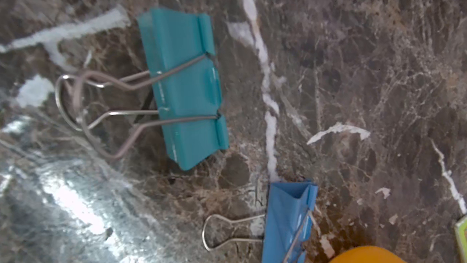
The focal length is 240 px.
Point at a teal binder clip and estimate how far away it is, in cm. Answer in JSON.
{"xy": [183, 77], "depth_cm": 8.8}
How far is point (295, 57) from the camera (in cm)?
11.6
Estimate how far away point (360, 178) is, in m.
0.149
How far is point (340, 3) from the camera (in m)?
0.117
